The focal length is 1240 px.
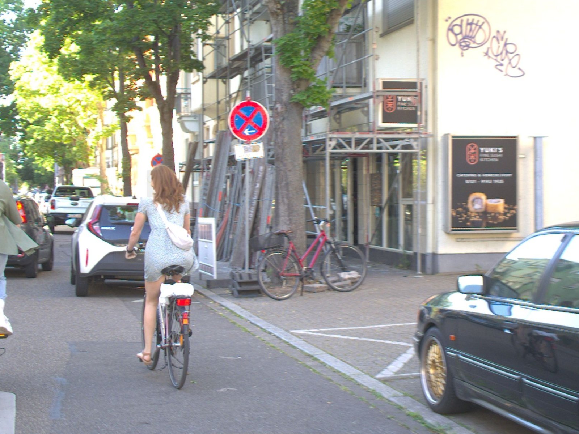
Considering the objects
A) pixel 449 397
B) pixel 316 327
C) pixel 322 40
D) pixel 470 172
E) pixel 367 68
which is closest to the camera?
pixel 449 397

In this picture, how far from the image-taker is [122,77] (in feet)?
171

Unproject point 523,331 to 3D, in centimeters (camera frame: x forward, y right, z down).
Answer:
(718, 135, 65)

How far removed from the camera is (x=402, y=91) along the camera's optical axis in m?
20.4

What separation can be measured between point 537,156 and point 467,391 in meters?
12.8

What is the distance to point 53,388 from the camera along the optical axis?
9704mm

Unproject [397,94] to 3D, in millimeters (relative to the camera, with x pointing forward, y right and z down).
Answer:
(19878, 1724, -1954)

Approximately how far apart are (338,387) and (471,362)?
7.65ft

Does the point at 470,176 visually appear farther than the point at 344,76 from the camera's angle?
No

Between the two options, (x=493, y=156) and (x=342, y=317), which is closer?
(x=342, y=317)

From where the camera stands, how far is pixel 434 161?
68.8 feet

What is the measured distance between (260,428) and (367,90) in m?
16.7

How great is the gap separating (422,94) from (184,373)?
1103 cm

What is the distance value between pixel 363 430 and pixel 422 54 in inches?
558

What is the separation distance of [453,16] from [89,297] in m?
7.45

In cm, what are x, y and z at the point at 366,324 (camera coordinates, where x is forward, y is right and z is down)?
(1454, 90, 125)

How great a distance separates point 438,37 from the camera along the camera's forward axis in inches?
805

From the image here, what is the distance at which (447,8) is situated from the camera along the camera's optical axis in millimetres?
20391

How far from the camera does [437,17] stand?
67.4 feet

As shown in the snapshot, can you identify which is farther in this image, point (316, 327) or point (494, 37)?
point (494, 37)

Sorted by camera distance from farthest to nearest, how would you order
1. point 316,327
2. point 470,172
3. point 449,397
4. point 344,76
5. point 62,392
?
1. point 344,76
2. point 470,172
3. point 316,327
4. point 62,392
5. point 449,397

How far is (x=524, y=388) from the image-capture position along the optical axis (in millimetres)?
7179

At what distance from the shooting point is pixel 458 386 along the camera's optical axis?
851cm
